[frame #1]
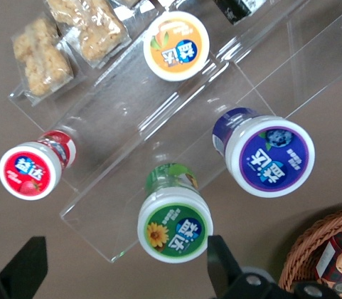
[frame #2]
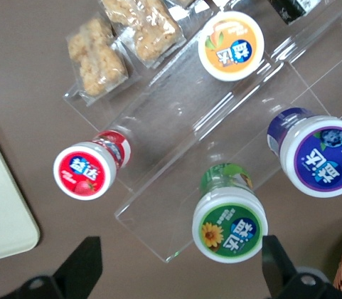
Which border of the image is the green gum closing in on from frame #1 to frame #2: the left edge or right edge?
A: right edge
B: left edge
A
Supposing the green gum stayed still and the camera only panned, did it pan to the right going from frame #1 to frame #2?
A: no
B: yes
A
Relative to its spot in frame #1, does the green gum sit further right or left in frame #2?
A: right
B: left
A
